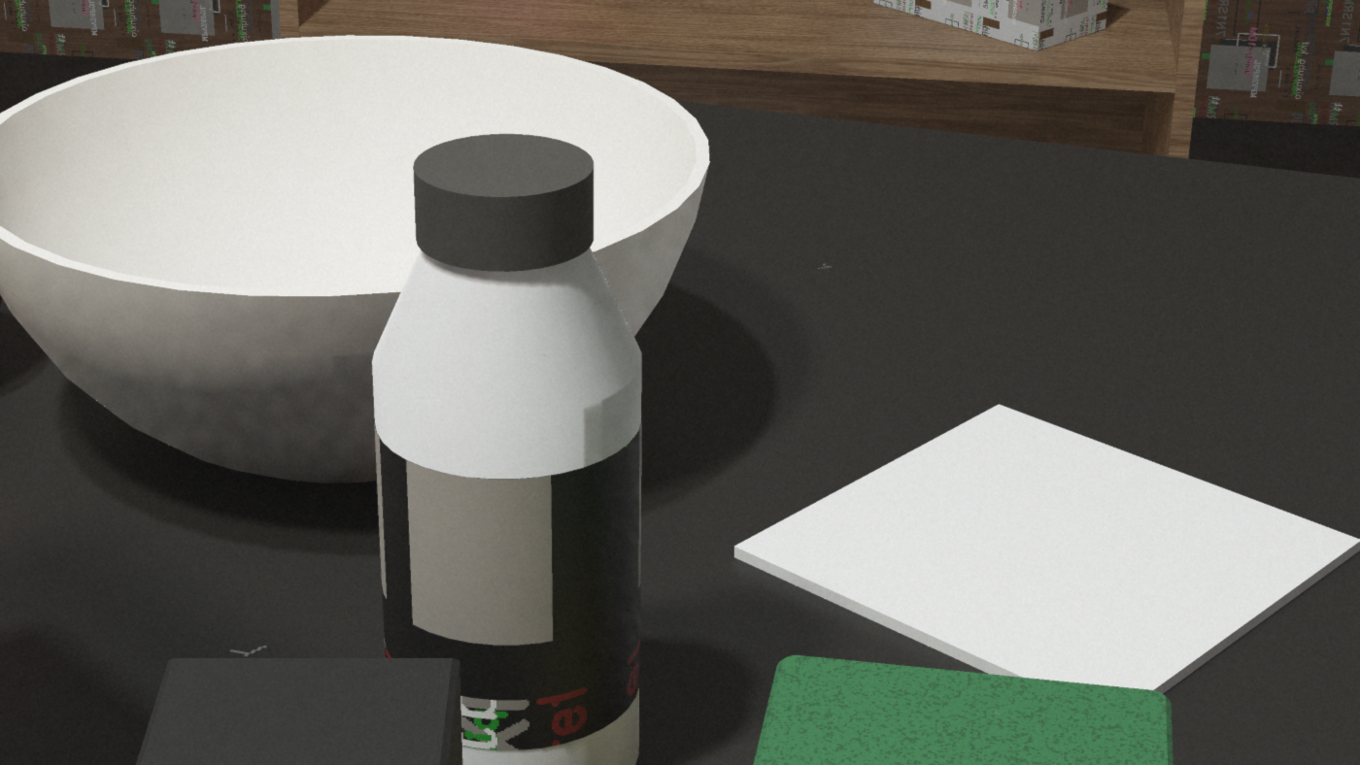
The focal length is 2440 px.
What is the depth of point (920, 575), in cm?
51.0
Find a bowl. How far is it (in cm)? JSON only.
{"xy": [293, 214], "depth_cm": 62.6}
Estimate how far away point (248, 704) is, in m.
0.382
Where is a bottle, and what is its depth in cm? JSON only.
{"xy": [514, 456], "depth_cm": 40.3}
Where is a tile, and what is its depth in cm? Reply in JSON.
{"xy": [1050, 555], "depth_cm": 51.8}
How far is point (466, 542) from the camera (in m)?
0.411
